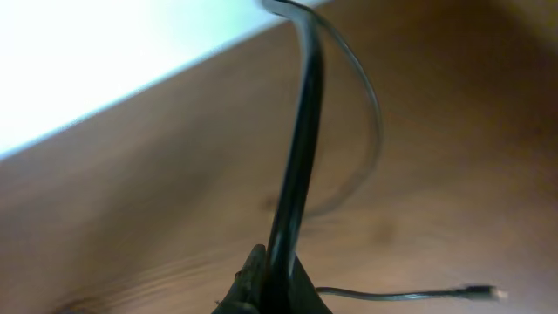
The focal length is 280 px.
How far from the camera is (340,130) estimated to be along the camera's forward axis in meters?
0.45

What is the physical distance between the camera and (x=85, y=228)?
0.51 meters

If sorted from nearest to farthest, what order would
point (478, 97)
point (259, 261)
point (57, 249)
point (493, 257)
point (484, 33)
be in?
1. point (259, 261)
2. point (493, 257)
3. point (478, 97)
4. point (484, 33)
5. point (57, 249)

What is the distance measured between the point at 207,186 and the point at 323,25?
372 millimetres

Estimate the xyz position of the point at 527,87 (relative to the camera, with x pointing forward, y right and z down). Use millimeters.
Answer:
(393, 352, -96)

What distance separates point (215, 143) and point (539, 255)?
1.528ft

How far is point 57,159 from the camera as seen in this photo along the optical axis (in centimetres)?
60.7

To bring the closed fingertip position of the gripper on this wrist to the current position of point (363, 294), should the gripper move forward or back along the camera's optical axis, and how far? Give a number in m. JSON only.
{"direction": "forward", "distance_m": 0.256}

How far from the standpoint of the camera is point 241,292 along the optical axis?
6.3 cm

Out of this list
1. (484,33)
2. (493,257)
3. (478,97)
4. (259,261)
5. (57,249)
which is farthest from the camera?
(57,249)

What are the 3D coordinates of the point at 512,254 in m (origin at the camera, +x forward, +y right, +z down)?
(0.324, 0.273, 0.113)

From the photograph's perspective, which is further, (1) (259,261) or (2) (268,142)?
(2) (268,142)

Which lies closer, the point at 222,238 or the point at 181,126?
the point at 222,238

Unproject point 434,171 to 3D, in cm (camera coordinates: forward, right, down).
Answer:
(38.4, 21.6, 2.0)

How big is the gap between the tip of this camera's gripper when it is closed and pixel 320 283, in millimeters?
309

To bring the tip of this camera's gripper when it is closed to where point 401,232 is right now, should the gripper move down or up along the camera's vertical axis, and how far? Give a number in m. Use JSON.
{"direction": "down", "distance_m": 0.064}

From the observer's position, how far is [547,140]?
360 mm

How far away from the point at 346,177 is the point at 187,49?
411 millimetres

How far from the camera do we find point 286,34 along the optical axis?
0.56 m

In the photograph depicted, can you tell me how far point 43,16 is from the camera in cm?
44.8

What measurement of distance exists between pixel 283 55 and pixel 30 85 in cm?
49.1

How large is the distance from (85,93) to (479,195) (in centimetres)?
72.5

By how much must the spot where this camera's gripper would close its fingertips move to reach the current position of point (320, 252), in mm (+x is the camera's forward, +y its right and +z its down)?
(289, 60, 96)

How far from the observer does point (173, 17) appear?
0.51m

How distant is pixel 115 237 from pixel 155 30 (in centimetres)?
38.0

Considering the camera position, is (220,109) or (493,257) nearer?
(493,257)

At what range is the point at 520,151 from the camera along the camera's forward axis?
364 millimetres
